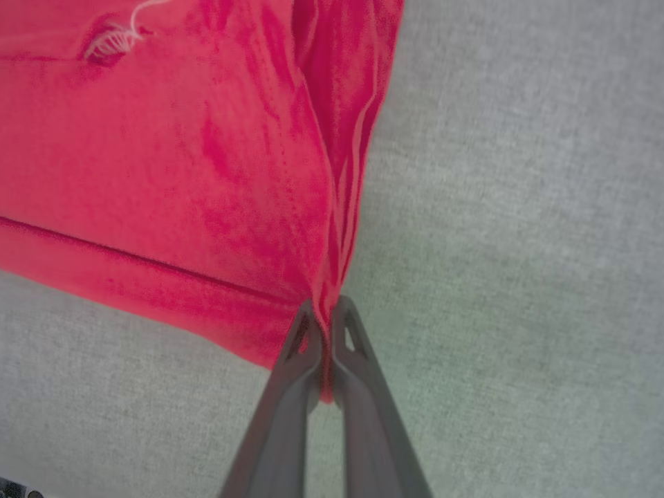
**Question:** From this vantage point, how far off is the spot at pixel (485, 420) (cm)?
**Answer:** 12.6 centimetres

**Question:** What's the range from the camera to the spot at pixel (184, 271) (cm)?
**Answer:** 11.9 centimetres

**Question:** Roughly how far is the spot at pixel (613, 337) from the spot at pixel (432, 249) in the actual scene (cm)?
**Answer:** 7.1 centimetres

